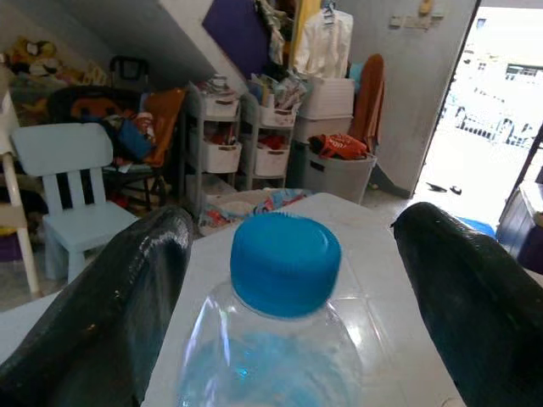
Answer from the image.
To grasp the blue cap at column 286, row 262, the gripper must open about 26 mm.
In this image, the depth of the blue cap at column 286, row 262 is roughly 77 mm.
